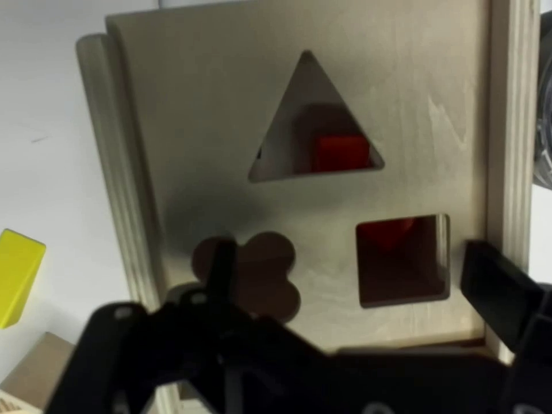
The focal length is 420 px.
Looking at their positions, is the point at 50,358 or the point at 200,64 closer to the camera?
the point at 200,64

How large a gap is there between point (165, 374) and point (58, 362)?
0.678 feet

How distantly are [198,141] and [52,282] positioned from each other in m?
0.20

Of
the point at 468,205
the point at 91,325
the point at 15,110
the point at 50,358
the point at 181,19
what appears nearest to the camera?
the point at 91,325

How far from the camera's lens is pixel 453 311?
0.16 metres

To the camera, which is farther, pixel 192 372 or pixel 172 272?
pixel 172 272

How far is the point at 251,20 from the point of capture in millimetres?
133

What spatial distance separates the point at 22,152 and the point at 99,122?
6.57 inches

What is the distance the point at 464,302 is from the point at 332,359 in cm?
9.7

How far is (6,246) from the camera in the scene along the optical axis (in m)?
0.27

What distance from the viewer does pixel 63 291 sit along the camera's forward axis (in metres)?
0.29

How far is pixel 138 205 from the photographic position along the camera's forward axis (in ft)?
0.46

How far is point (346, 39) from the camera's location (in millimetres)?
136

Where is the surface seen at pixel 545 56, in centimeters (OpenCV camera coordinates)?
(9.0, -5.0, 14.2)

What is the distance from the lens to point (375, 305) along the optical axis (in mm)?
159

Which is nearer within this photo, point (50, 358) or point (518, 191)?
point (518, 191)

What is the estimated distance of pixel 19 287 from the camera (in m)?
0.27

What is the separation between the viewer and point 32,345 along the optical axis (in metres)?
0.30

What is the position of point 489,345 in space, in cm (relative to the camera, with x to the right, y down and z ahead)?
(8.2, 5.3, 16.3)

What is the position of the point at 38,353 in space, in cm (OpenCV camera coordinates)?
(-15.7, 9.7, 27.6)

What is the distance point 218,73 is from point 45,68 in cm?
17.1

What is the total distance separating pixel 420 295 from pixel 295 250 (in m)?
0.05

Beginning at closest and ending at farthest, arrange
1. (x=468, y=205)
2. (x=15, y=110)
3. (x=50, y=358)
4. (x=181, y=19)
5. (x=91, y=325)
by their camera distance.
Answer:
(x=91, y=325) < (x=181, y=19) < (x=468, y=205) < (x=15, y=110) < (x=50, y=358)
